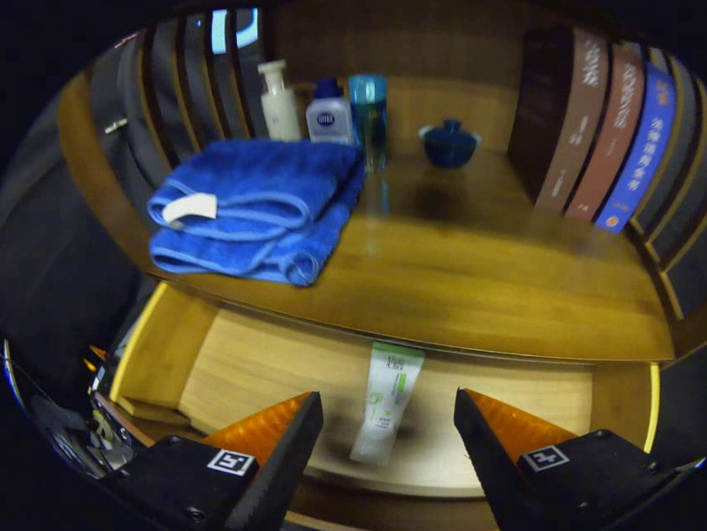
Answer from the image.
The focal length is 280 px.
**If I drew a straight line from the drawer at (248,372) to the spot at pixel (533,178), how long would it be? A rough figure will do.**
0.40 m.

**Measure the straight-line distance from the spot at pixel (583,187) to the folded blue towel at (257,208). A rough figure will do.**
0.31 m.

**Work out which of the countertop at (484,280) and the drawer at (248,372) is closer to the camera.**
The countertop.

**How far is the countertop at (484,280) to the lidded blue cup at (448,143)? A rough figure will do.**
0.20 m.

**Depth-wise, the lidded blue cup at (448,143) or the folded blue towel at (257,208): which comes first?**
The folded blue towel.

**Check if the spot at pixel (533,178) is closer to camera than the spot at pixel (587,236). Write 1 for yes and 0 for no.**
0

